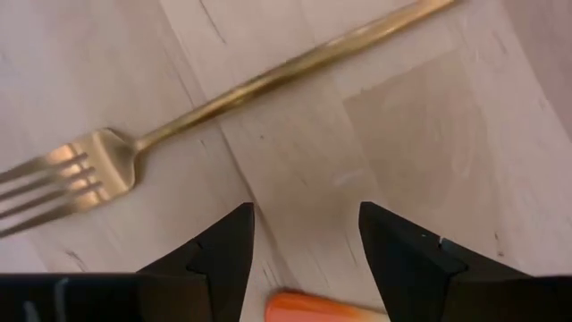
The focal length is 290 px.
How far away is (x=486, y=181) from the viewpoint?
0.370ft

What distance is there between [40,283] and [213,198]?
0.266 feet

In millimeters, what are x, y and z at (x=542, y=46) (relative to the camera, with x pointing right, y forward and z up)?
(96, 106, 43)

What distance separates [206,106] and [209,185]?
0.030 meters

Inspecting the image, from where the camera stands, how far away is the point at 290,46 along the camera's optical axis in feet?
0.352

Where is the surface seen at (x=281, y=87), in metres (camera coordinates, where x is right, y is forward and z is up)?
(-0.001, 0.109, 0.029)

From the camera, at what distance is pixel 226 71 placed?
10.9 centimetres

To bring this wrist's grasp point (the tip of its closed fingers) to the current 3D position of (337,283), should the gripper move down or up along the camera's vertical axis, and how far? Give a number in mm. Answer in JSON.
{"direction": "down", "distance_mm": 31}

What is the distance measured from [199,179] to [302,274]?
0.057 m

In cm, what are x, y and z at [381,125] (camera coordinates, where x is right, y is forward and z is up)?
(3.7, 11.1, 1.4)

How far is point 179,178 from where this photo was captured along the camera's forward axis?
11.4 cm

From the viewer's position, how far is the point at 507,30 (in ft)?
0.347

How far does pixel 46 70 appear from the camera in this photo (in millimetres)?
109

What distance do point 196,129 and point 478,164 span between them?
0.111m

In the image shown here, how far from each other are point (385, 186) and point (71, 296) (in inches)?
4.06

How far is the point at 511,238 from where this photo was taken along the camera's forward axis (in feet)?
0.379

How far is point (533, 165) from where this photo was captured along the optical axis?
0.112 meters

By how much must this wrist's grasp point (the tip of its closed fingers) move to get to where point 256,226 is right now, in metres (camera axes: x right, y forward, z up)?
(-0.021, 0.007, -0.007)

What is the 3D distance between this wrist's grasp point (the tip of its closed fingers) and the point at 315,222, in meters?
0.008

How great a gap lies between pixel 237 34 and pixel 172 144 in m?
0.048

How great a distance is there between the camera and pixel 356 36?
107 mm

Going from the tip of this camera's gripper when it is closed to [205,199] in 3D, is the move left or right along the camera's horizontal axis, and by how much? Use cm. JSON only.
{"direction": "left", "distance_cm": 4.2}
